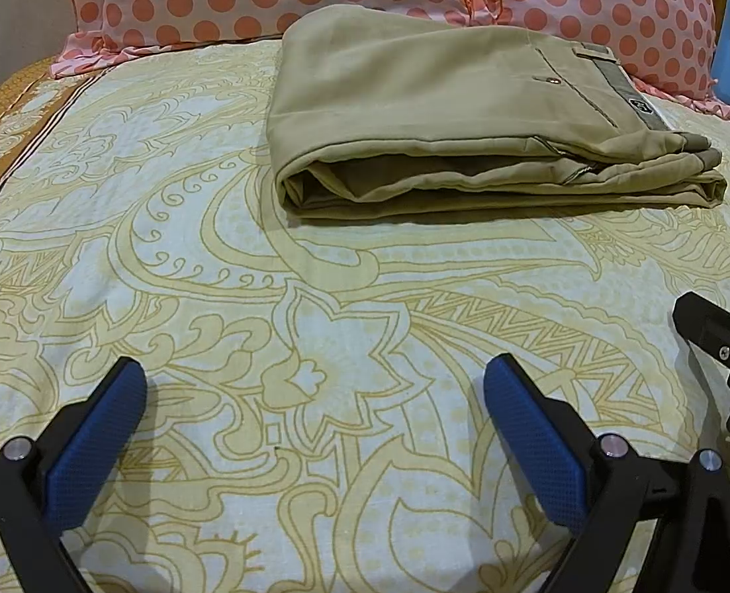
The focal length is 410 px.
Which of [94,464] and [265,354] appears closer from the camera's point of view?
[94,464]

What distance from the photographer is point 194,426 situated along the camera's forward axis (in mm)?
105

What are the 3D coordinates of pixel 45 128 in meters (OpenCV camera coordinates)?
(-0.244, -0.124, 0.221)

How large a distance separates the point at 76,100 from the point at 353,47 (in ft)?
0.787

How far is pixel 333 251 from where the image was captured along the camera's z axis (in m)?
0.153

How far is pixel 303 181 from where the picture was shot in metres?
0.159

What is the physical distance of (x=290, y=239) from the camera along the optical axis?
0.155m

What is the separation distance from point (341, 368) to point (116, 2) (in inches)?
17.50

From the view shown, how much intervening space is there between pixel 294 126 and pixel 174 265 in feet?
0.273

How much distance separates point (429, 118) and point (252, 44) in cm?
26.6

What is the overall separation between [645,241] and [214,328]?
0.204 metres

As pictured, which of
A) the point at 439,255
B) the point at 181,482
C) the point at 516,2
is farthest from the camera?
the point at 516,2

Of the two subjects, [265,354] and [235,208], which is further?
[235,208]

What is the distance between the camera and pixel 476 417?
0.375 feet

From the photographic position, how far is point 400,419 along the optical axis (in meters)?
0.113

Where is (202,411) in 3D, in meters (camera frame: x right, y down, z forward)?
(-0.046, 0.034, 0.108)

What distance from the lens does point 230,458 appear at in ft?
0.329

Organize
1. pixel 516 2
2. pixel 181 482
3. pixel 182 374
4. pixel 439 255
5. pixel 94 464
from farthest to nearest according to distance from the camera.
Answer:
pixel 516 2 > pixel 439 255 > pixel 182 374 > pixel 181 482 > pixel 94 464

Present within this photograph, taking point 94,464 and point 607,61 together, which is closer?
point 94,464

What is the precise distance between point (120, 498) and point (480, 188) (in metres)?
0.171

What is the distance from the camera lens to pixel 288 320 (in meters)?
0.131

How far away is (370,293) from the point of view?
141 mm

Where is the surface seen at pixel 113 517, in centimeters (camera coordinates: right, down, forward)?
(-6.5, 6.3, 8.3)
